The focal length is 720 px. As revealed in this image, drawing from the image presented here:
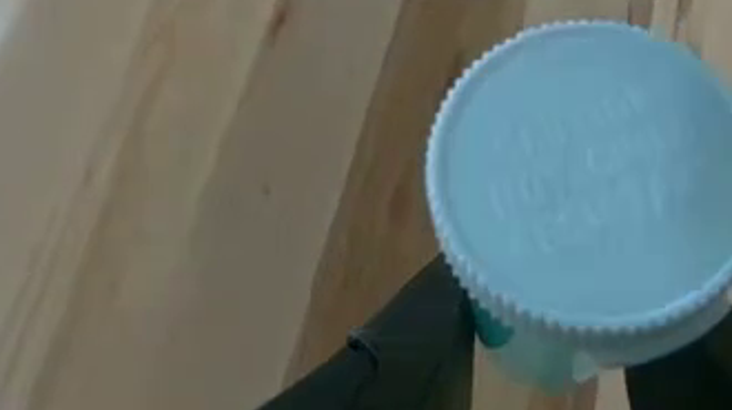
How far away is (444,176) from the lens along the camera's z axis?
0.061m

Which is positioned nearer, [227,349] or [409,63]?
[227,349]

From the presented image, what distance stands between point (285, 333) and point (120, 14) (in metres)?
0.133

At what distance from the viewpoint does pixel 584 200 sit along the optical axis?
57 mm

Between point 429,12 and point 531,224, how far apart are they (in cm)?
20.4

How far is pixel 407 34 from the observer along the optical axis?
248 millimetres

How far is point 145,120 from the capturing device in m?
0.252

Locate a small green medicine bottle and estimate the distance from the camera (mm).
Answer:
(597, 202), 57 mm

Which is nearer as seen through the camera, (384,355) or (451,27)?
(384,355)

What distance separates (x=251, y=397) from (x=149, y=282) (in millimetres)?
48

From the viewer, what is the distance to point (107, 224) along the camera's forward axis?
0.242 m

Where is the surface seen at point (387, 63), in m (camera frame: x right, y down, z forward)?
(0.008, -0.048, 0.245)

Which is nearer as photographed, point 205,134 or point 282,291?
point 282,291

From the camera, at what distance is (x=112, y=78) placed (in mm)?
261

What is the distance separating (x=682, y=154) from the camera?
0.056 meters

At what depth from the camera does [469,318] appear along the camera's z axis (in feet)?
0.277

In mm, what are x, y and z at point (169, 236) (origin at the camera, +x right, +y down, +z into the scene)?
(-59, 9, 237)
